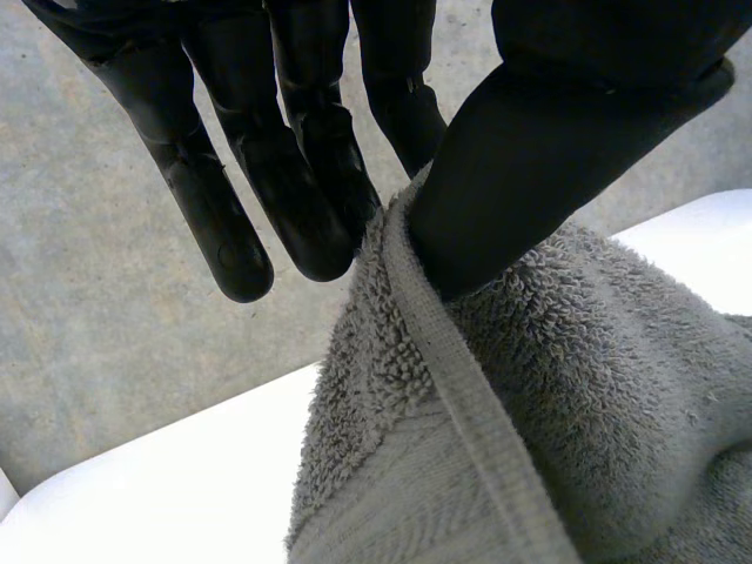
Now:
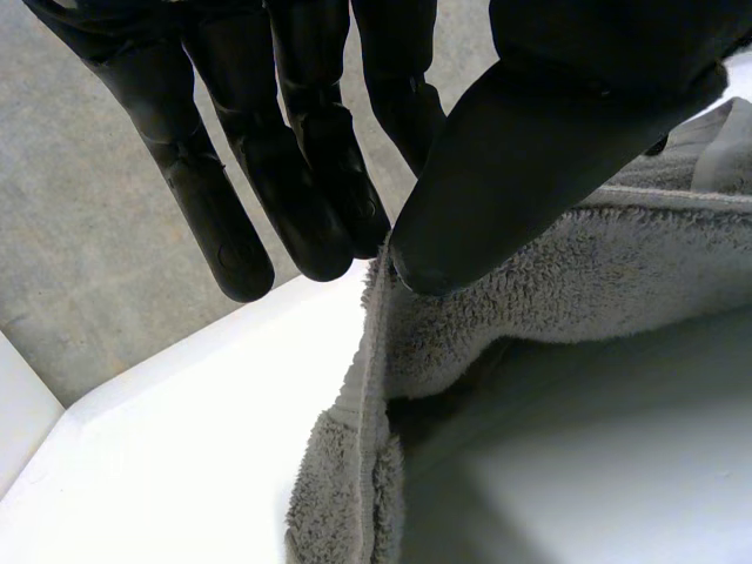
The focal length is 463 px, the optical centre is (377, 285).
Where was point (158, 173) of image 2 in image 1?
[161, 249]
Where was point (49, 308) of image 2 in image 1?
[21, 382]
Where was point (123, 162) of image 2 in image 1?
[126, 235]
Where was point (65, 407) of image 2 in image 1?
[20, 494]
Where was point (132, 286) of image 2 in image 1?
[115, 365]
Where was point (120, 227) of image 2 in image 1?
[112, 302]
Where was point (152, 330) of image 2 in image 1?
[130, 414]
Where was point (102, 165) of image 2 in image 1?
[103, 236]
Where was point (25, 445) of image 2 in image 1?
out of view
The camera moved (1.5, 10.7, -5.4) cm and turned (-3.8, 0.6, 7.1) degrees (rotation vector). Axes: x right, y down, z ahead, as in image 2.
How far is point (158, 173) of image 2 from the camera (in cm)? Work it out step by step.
In image 1: (161, 249)
Lens distortion: small
Corrected for the turn = (161, 249) rotated by (3.8, -0.6, -7.1) degrees = (149, 245)
Shift in y = 245 - 173 = 72 px
Pixels from centre = 245 - 285 = -40 px
Depth = (focal length * move down - pixels from centre * move ahead) / shift = (463 * 10.7 - (-40) * (-5.4)) / 72 = (4954.1 - 216) / 72 = 4738.1 / 72 = 65.8 cm
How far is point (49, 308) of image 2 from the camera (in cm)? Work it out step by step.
In image 1: (21, 382)
Lens distortion: small
Corrected for the turn = (21, 382) rotated by (3.8, -0.6, -7.1) degrees = (31, 394)
Shift in y = 394 - 308 = 86 px
Pixels from centre = 394 - 285 = 109 px
Depth = (focal length * move down - pixels from centre * move ahead) / shift = (463 * 10.7 - 109 * (-5.4)) / 86 = (4954.1 - (-588.6)) / 86 = 5542.7 / 86 = 64.5 cm
